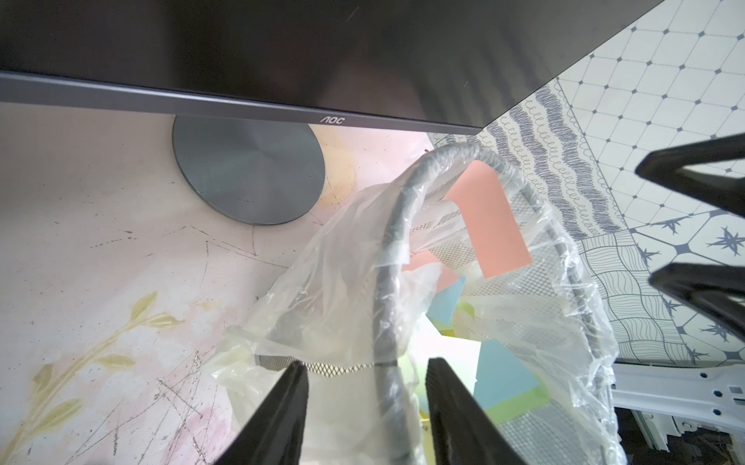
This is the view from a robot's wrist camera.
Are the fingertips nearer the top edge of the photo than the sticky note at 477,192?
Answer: No.
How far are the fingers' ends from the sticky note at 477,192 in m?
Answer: 0.165 metres.
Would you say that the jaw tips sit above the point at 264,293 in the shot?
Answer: No.
